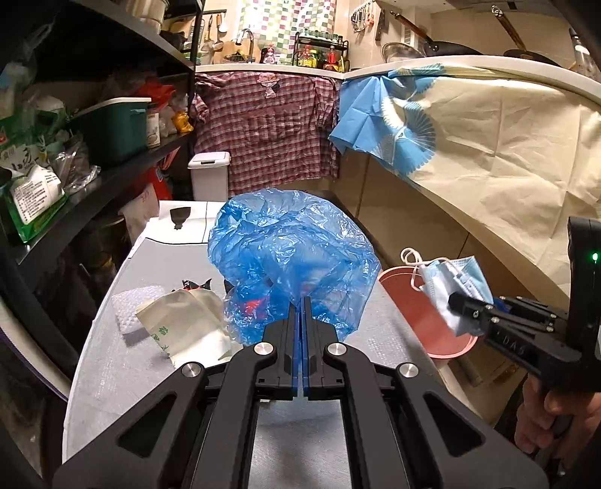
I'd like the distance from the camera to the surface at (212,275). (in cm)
Depth: 36.4 centimeters.
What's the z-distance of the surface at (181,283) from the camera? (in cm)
That's 33.7 centimeters.
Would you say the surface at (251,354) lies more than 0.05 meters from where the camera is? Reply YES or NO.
YES
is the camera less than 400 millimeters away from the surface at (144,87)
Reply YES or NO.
NO
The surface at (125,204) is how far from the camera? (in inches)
Approximately 19.7 inches.
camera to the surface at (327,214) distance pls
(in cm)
About 16.8 centimeters.
